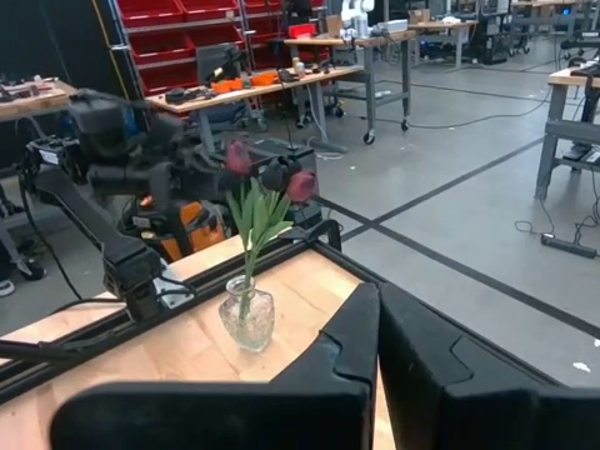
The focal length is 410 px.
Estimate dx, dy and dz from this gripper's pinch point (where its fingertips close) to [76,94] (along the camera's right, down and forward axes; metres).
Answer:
(-0.309, -0.189, 0.445)

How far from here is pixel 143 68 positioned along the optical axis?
13.649ft

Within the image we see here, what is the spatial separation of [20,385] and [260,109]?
4.598 m

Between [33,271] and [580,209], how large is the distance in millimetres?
3484

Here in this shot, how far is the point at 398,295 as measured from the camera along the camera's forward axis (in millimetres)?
93

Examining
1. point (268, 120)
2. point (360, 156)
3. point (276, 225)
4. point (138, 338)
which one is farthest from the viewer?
point (268, 120)

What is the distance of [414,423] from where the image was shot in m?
0.070

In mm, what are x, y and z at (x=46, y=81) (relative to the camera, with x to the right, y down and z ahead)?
(-1718, -977, 2930)

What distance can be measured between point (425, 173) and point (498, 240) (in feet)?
3.734

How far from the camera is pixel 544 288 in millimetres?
1914

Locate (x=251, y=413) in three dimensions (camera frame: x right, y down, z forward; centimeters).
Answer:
(-0.4, 1.6, 3.5)

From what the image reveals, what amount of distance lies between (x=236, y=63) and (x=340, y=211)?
167.7cm

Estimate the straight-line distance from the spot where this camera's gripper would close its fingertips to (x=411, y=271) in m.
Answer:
2.184

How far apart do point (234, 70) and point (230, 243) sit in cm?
291.9

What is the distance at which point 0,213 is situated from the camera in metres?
2.547

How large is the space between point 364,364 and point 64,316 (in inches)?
36.22

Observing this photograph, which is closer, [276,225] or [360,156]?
[276,225]

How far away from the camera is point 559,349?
158.3cm

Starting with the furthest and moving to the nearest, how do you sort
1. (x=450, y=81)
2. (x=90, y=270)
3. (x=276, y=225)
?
(x=450, y=81) → (x=90, y=270) → (x=276, y=225)

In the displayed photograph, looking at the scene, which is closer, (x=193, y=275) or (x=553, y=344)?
(x=193, y=275)

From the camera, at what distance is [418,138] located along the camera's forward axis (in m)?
4.098

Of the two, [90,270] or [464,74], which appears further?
[464,74]

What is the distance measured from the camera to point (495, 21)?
6196 millimetres

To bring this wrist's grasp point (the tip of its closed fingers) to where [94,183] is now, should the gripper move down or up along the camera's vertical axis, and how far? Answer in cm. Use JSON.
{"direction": "up", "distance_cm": 7.5}

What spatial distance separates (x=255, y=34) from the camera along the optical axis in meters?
4.724

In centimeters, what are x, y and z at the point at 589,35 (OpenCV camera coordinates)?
(185.1, -121.5, 239.5)

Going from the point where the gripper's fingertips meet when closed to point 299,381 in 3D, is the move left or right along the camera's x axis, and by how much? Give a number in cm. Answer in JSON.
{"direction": "left", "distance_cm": 2.2}
